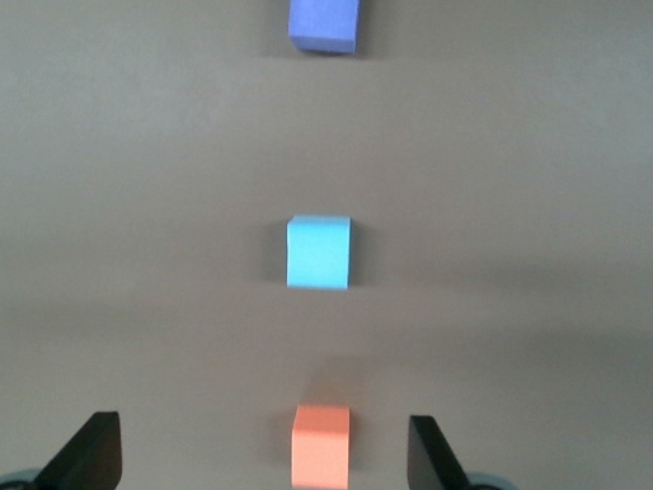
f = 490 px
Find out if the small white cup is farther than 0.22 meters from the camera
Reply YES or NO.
No small white cup in view, so I can't say.

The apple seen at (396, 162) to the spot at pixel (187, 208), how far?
This photo doesn't show any apple.

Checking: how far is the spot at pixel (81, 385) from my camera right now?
0.582 meters.

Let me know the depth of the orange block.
0.514 meters.

